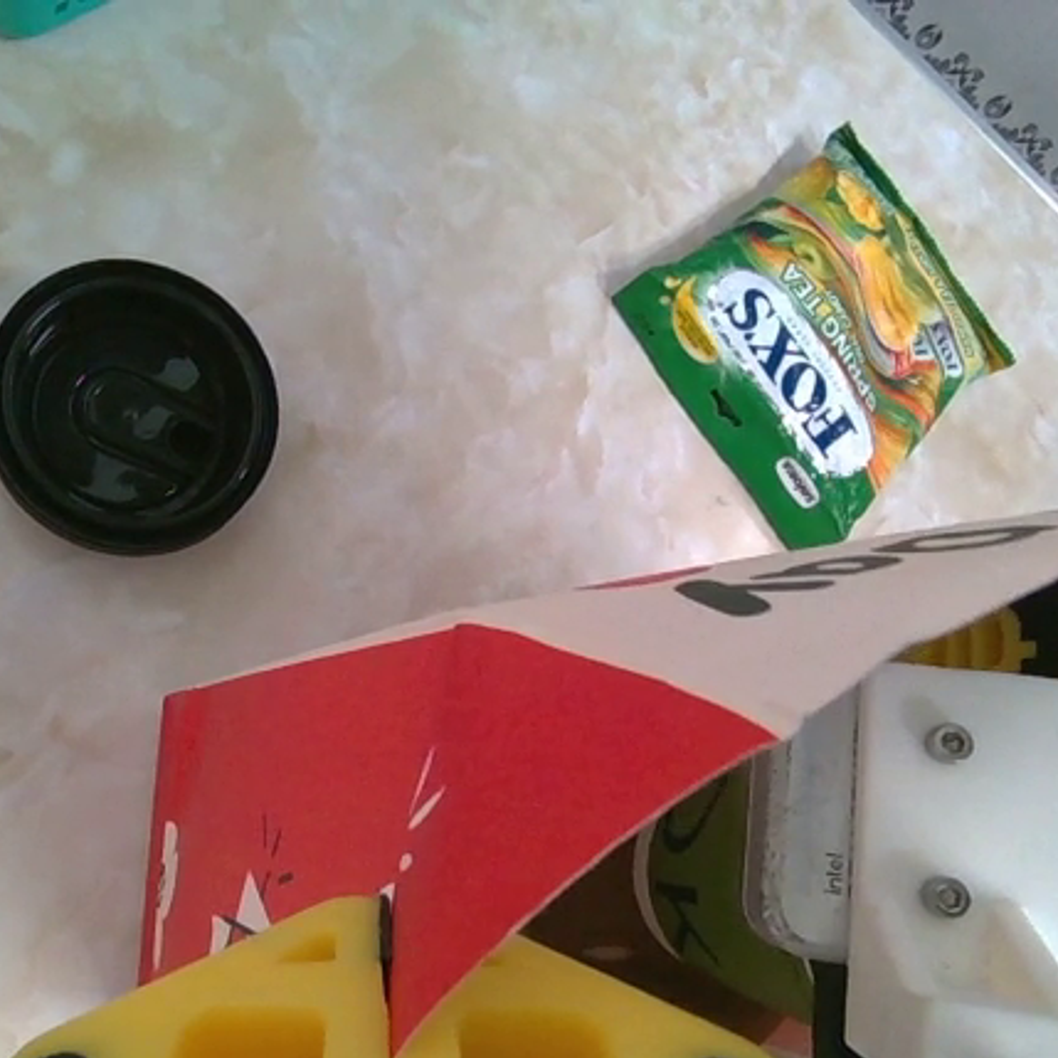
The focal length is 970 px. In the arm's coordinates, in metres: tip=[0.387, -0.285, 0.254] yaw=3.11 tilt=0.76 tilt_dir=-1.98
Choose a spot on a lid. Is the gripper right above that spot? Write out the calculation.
Lid: at (134, 405)
Where the gripper would land: (150, 869)
Offset right in the image ≈ -0.016 m
Offset up in the image ≈ 0.145 m
Image right, in the arm's axes = (cos(yaw), sin(yaw)) = (cos(3.11), sin(3.11)) = (-1.000, 0.032)
Image up, in the arm's axes = (-sin(yaw), cos(yaw)) = (-0.032, -1.000)
Move = offset right × image right + offset up × image up = -0.016 × (-1.000, 0.032) + 0.145 × (-0.032, -1.000) = (0.011, -0.146) m
New position = tip + move = (0.387, -0.285) + (0.011, -0.146) = (0.398, -0.431) m
Distance to move = √(0.011² + (-0.146)²) = 0.146 m
Lined up (within 0.02 m)? 0.146 ≥ 0.02, so no
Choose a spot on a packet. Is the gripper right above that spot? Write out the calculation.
Packet: at (810, 334)
Where the gripper would land: (150, 869)
Offset right in the image ≈ 0.251 m
Offset up in the image ≈ 0.213 m
Image right, in the arm's axes = (cos(yaw), sin(yaw)) = (cos(3.11), sin(3.11)) = (-1.000, 0.032)
Image up, in the arm's axes = (-sin(yaw), cos(yaw)) = (-0.032, -1.000)
Move = offset right × image right + offset up × image up = 0.251 × (-1.000, 0.032) + 0.213 × (-0.032, -1.000) = (-0.258, -0.205) m
New position = tip + move = (0.387, -0.285) + (-0.258, -0.205) = (0.129, -0.490) m
Distance to move = √((-0.258)² + (-0.205)²) = 0.330 m
Lined up (within 0.02 m)? 0.330 ≥ 0.02, so no
